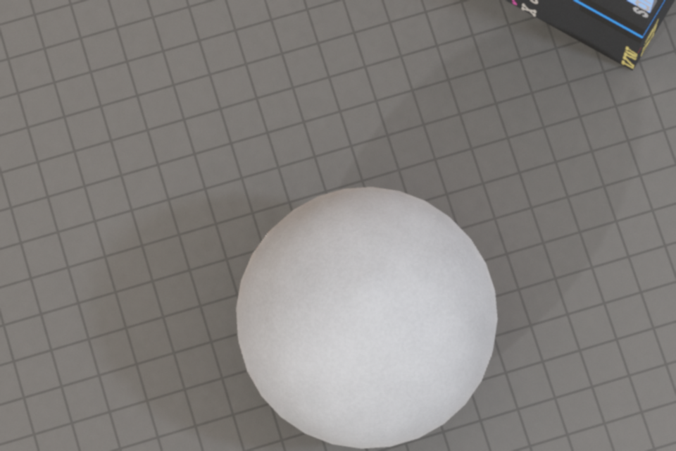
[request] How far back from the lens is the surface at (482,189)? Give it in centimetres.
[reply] about 73.1 cm
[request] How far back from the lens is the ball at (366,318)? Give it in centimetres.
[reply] about 65.3 cm
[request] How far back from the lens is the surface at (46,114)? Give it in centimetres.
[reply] about 73.7 cm
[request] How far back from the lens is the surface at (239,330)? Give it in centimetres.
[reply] about 68.0 cm
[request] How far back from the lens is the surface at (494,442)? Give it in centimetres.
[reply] about 71.1 cm
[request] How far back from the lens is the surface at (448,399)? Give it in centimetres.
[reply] about 66.9 cm
